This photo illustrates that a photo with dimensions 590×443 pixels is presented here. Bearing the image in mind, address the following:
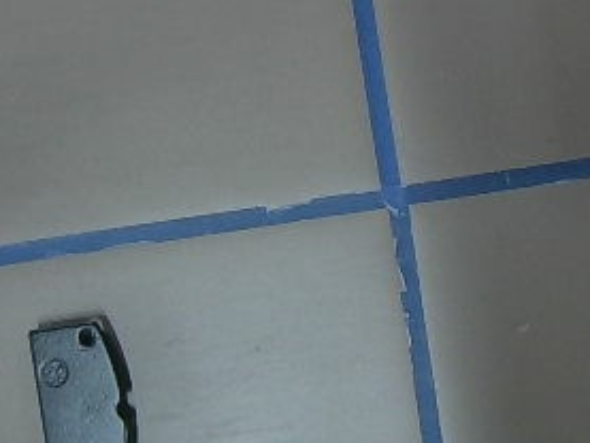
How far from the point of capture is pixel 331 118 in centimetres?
48.1

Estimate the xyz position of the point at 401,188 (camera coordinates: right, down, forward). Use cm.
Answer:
(5.2, -1.6, 47.8)

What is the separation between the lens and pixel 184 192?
493 mm

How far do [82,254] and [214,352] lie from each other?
8.1 cm

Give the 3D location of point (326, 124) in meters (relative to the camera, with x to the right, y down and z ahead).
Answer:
(0.016, -0.047, 0.481)

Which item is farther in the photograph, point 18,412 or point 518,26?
point 18,412

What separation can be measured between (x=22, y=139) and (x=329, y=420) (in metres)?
0.20

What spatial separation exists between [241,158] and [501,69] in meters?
0.13

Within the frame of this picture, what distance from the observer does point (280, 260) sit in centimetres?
48.9

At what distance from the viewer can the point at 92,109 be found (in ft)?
1.63

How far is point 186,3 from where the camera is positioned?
0.49 m

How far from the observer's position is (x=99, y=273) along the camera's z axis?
1.647 ft

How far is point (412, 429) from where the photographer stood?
48.5 centimetres

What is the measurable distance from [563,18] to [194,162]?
7.55 inches

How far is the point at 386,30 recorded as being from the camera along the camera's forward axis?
47.4cm

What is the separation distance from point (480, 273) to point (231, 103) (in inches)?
5.79

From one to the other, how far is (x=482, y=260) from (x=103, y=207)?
188 millimetres

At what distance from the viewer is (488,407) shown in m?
0.48

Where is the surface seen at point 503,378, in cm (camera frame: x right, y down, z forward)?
(10.2, 7.7, 47.7)

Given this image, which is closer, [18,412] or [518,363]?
[518,363]
